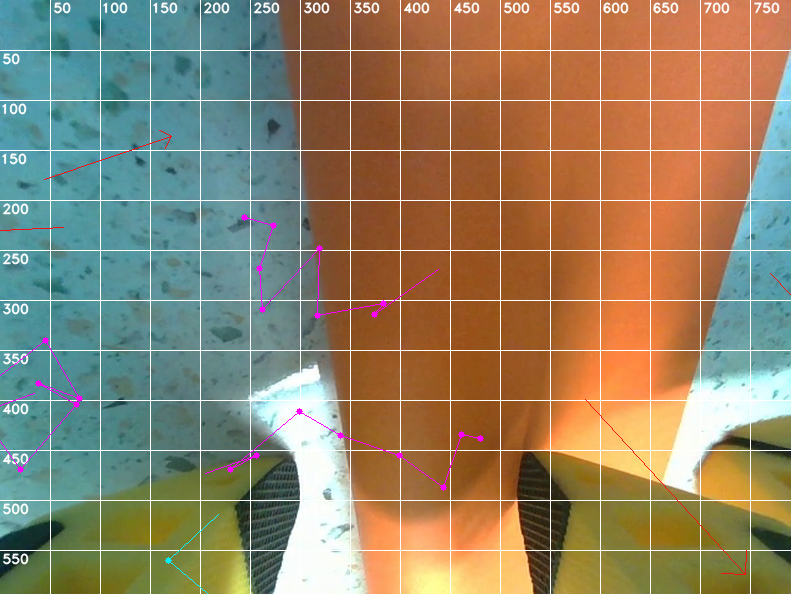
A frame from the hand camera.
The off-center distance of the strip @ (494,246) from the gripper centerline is 0.6 inches to the right.
